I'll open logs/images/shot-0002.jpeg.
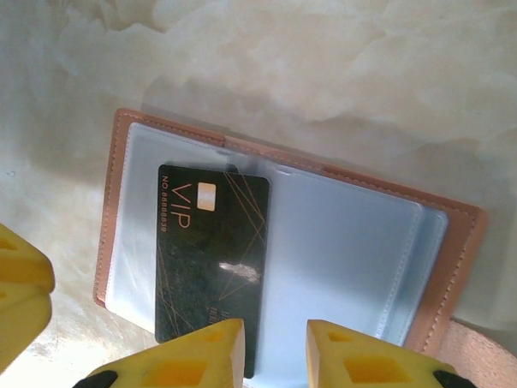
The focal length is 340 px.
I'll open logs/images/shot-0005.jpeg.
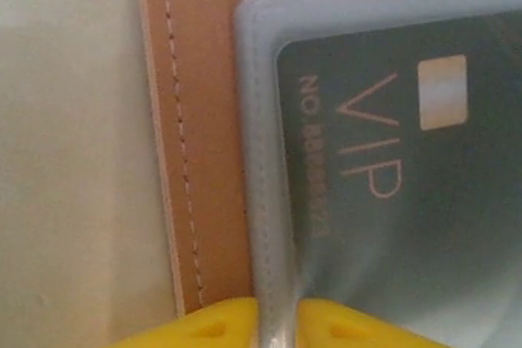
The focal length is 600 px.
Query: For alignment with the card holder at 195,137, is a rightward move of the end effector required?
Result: no
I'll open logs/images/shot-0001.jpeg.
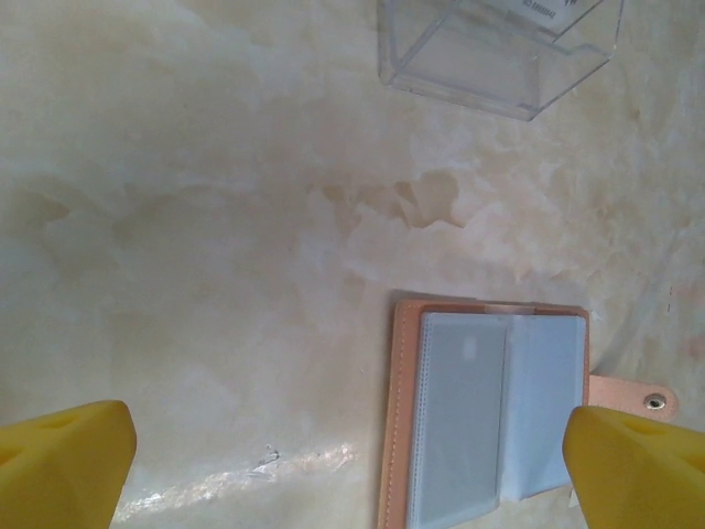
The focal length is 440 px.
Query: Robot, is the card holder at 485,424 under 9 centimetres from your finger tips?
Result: no
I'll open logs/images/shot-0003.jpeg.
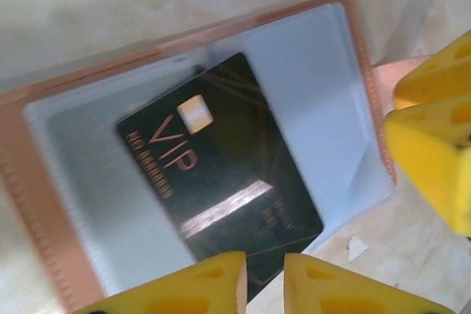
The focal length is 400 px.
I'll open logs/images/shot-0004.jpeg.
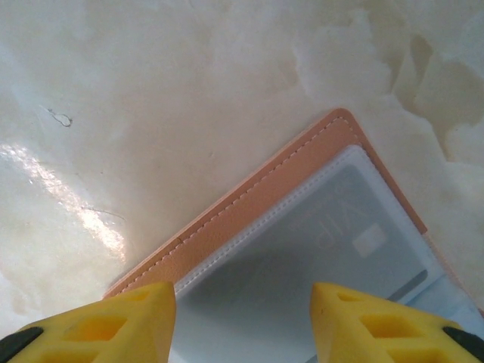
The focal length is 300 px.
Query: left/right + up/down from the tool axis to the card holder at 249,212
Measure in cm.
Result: right: 0.2 centimetres, up: 2.1 centimetres
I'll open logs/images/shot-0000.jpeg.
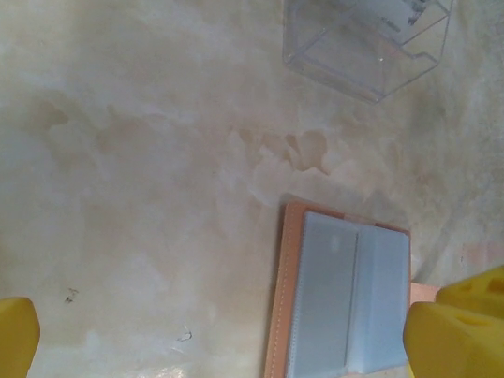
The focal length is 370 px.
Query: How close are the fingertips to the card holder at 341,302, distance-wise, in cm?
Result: 15.6 centimetres
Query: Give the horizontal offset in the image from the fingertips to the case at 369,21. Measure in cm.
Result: right: 9.5 centimetres
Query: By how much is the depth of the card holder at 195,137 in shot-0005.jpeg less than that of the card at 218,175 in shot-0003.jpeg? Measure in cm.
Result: 5.4 centimetres
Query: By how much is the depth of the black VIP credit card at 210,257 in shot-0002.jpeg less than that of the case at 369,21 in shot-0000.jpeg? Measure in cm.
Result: 9.3 centimetres
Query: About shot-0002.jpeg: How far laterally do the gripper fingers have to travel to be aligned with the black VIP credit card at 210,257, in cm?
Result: left: 2.7 centimetres
